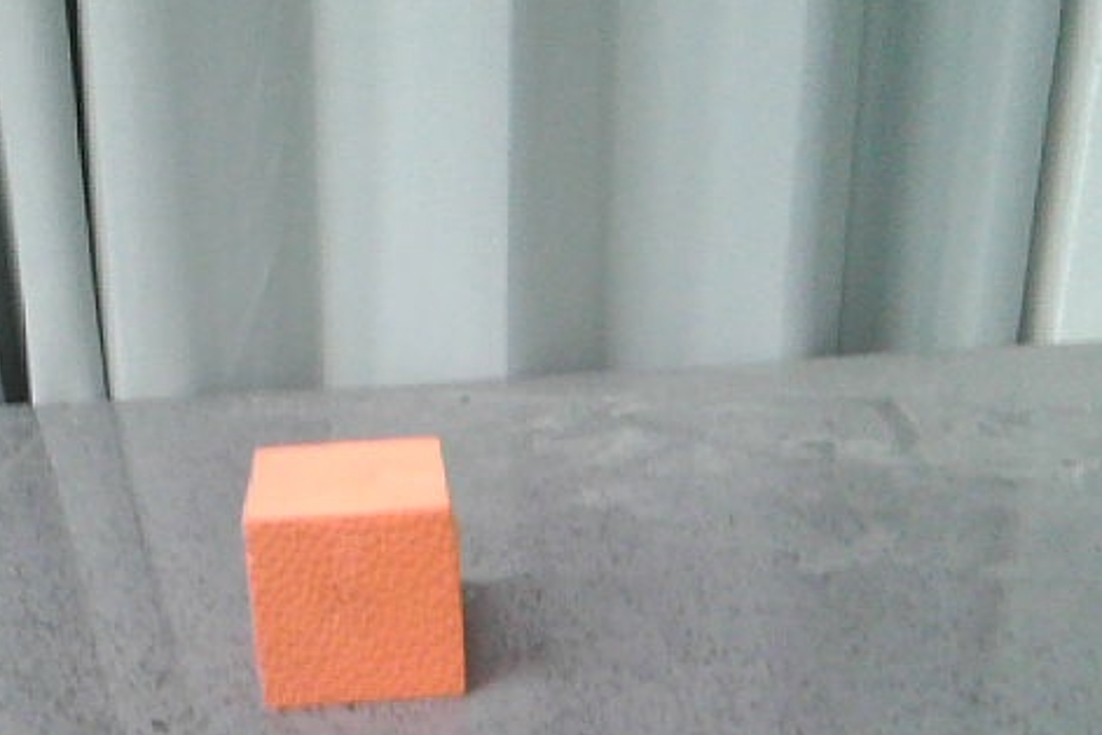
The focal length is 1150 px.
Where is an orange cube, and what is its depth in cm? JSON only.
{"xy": [352, 534], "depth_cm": 31.5}
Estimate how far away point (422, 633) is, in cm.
32.8
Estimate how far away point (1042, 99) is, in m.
0.620
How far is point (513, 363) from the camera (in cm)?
66.6
